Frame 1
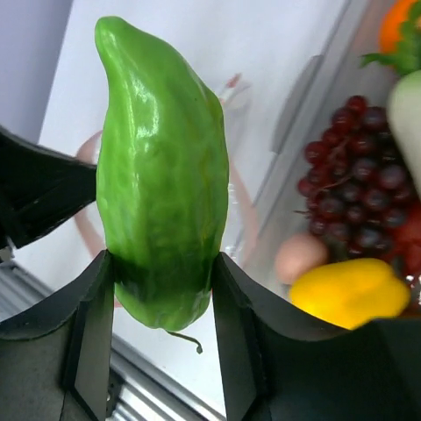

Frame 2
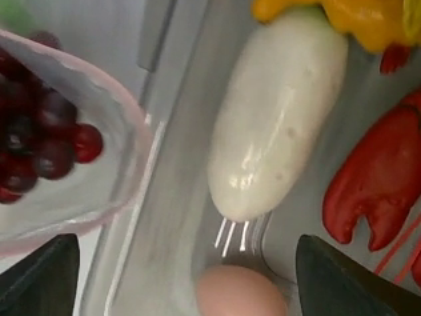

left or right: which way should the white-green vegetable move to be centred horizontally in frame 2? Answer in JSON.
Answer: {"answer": "left"}
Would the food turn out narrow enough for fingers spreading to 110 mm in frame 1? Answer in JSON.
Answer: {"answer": true}
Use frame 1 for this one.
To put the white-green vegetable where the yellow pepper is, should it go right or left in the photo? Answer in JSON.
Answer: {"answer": "left"}
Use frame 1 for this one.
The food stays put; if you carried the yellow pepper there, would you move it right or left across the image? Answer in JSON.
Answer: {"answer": "left"}
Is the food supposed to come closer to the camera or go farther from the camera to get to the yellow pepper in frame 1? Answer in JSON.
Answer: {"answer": "farther"}
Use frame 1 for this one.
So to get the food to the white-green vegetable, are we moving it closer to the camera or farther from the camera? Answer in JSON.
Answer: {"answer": "farther"}
